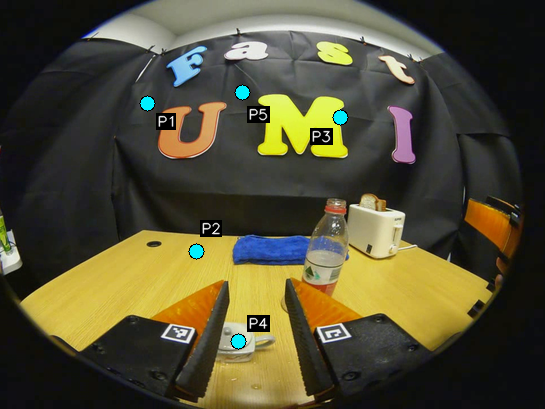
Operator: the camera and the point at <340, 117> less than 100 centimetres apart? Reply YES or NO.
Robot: YES
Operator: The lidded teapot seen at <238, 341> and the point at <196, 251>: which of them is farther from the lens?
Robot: The point at <196, 251>
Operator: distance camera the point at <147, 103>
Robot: 59.5 centimetres
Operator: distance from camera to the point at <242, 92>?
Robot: 63.2 centimetres
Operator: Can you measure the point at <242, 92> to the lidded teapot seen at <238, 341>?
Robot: 87.0 centimetres
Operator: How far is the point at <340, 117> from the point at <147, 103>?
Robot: 89.4 centimetres
